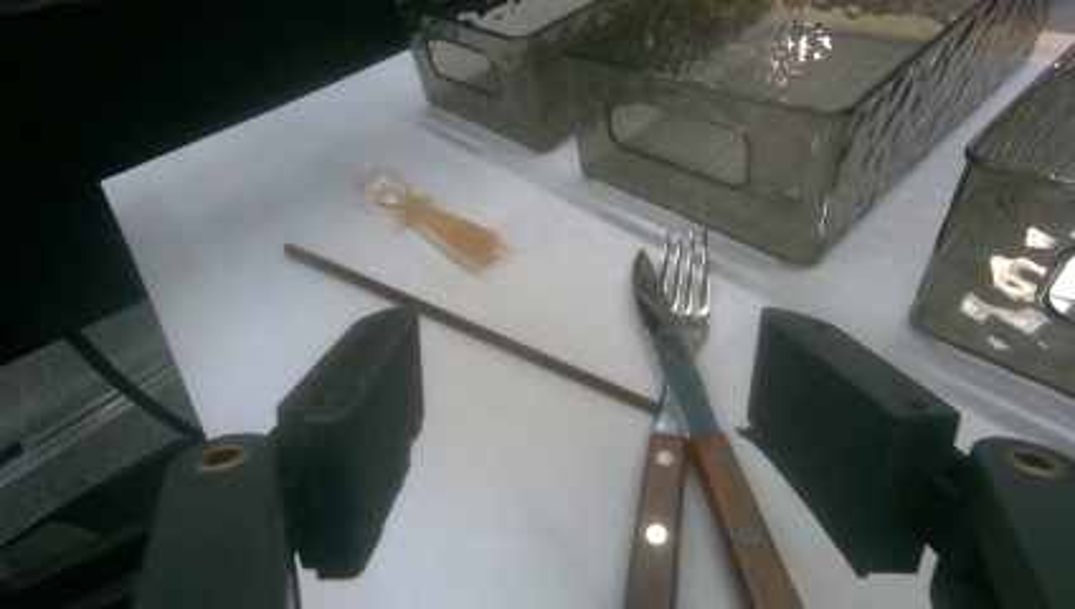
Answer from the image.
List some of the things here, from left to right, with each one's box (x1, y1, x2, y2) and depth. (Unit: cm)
- brown chopstick: [284, 244, 657, 414]; 32.9 cm
- gray transparent plastic bin: [398, 0, 626, 152]; 34.3 cm
- gray transparent plastic bin: [565, 0, 1050, 264]; 21.7 cm
- knife with wooden handle: [631, 251, 801, 609]; 15.6 cm
- gray transparent plastic bin: [913, 46, 1075, 396]; 18.2 cm

